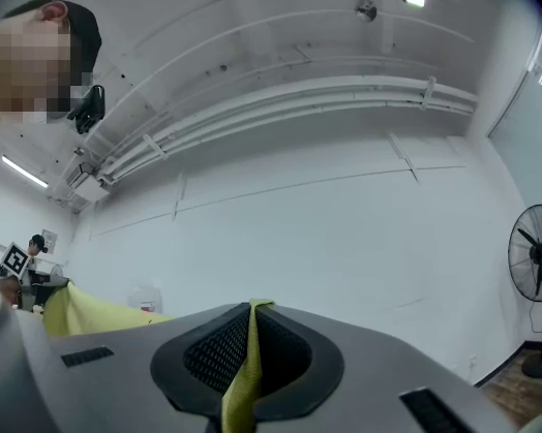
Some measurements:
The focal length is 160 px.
Range to the spot at (220,126)?
A. 1.38 m B. 0.39 m C. 0.73 m
A. 1.38 m

Taking 0.8 m as the threshold, is the spot at (166,107) beyond it from the camera?
A. Yes B. No
A. Yes

Estimate the distance between the camera and the spot at (194,146).
A. 1.05 m B. 2.09 m C. 0.53 m
B. 2.09 m

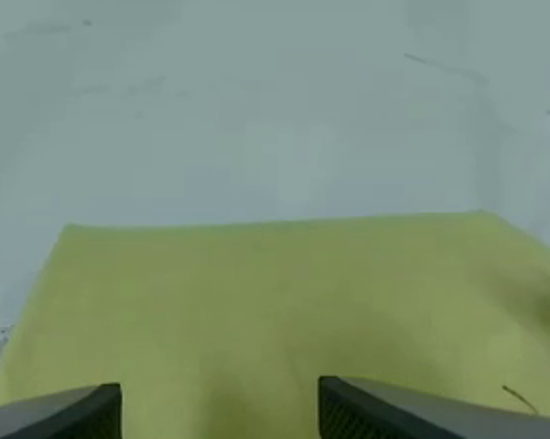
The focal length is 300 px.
Range to the cloth at (332,288)?
A. 0.16 m B. 0.34 m
B. 0.34 m

Taking 0.6 m as the threshold, is the spot at (412,136) beyond it from the camera?
A. No B. Yes
B. Yes

Estimate the distance between the camera and the spot at (369,286).
A. 0.35 m B. 0.16 m C. 0.08 m D. 0.04 m
A. 0.35 m

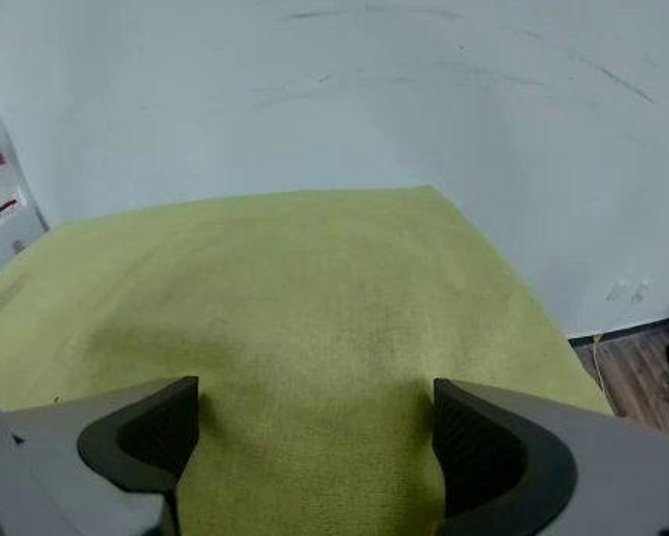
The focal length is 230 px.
Range to the spot at (433,66)?
A. 0.35 m B. 0.62 m C. 1.12 m
A. 0.35 m

Taking 0.22 m as the threshold, is the spot at (481,77) beyond it from the camera?
A. No B. Yes
B. Yes

Estimate the distance between the camera and the spot at (355,94).
A. 0.39 m B. 0.80 m C. 0.19 m
A. 0.39 m

